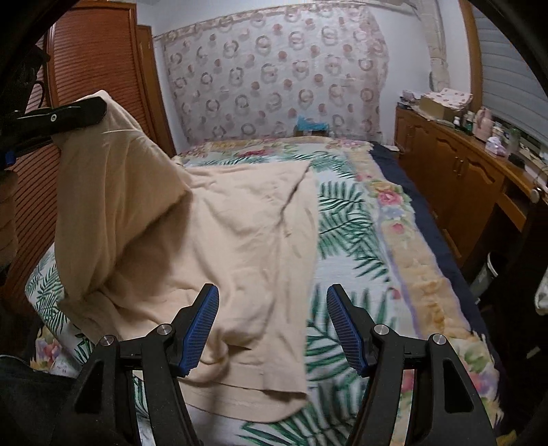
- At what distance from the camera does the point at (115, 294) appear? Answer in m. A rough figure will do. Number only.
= 0.17
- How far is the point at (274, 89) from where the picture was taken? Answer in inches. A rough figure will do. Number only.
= 66
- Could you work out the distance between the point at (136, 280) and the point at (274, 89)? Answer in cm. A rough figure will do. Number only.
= 207
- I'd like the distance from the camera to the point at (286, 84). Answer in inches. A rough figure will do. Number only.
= 65
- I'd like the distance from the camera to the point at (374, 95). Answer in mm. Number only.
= 1511
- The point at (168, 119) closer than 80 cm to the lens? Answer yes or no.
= no
